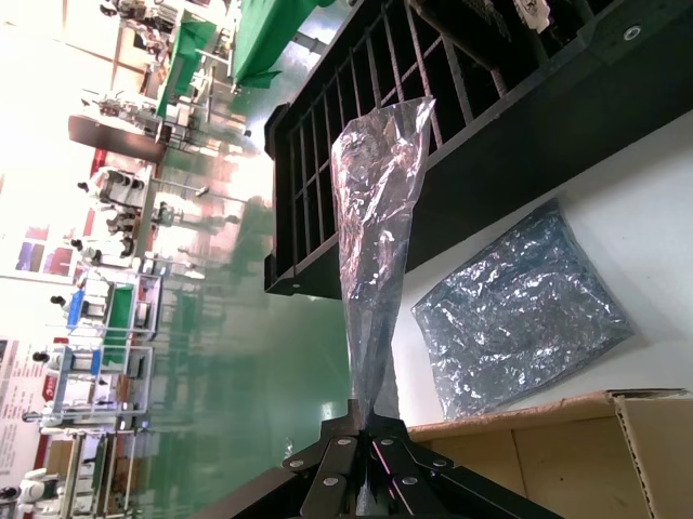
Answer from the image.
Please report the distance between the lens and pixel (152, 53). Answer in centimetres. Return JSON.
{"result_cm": 555.7}
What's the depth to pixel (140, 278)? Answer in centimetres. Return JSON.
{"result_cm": 651.2}
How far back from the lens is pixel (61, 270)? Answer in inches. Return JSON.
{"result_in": 256.5}
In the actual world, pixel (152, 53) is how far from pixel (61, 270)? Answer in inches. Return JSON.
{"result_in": 140.6}
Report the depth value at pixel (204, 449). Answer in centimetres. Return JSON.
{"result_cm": 408.3}
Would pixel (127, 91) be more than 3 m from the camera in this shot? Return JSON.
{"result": true}
